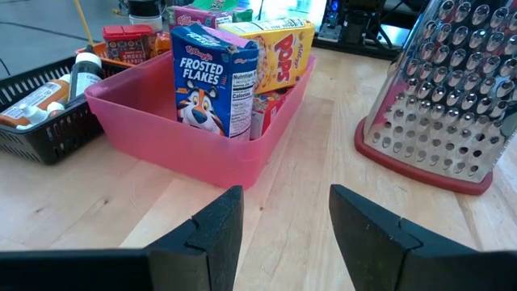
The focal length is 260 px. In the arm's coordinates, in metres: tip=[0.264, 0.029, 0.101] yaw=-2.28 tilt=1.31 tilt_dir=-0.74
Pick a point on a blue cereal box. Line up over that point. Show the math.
Blue cereal box: at (215, 81)
Where the gripper would land: below the image
Gap right in the image ≈ -0.050 m
Gap up in the image ≈ 0.148 m
Image right, in the arm's axes = (cos(yaw), sin(yaw)) = (cos(-2.28), sin(-2.28)) = (-0.651, -0.759)
Image up, in the arm's axes = (-sin(yaw), cos(yaw)) = (0.759, -0.651)
Move = gap right × image right + gap up × image up = -0.050 × (-0.651, -0.759) + 0.148 × (0.759, -0.651) = (0.145, -0.058) m
Target = tip + move = (0.264, 0.029) + (0.145, -0.058) = (0.409, -0.029) m
Distance to move = √(0.145² + (-0.058)²) = 0.156 m
Lined up to begin with (within 0.02 m)? 0.156 ≥ 0.02, so no
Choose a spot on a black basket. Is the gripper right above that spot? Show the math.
Black basket: at (48, 132)
Where the gripper would land: below the image
Gap right in the image ≈ -0.200 m
Gap up in the image ≈ 0.126 m
Image right, in the arm's axes = (cos(yaw), sin(yaw)) = (cos(-2.28), sin(-2.28)) = (-0.651, -0.759)
Image up, in the arm's axes = (-sin(yaw), cos(yaw)) = (0.759, -0.651)
Move = gap right × image right + gap up × image up = -0.200 × (-0.651, -0.759) + 0.126 × (0.759, -0.651) = (0.226, 0.070) m
Target = tip + move = (0.264, 0.029) + (0.226, 0.070) = (0.490, 0.099) m
Distance to move = √(0.226² + 0.070²) = 0.237 m
Lined up (within 0.02 m)? 0.237 ≥ 0.02, so no
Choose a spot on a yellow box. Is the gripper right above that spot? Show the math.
Yellow box: at (275, 48)
Where the gripper would land: below the image
Gap right in the image ≈ 0.007 m
Gap up in the image ≈ 0.235 m
Image right, in the arm's axes = (cos(yaw), sin(yaw)) = (cos(-2.28), sin(-2.28)) = (-0.651, -0.759)
Image up, in the arm's axes = (-sin(yaw), cos(yaw)) = (0.759, -0.651)
Move = gap right × image right + gap up × image up = 0.007 × (-0.651, -0.759) + 0.235 × (0.759, -0.651) = (0.174, -0.158) m
Target = tip + move = (0.264, 0.029) + (0.174, -0.158) = (0.438, -0.129) m
Distance to move = √(0.174² + (-0.158)²) = 0.235 m
Lined up (within 0.02 m)? 0.235 ≥ 0.02, so no
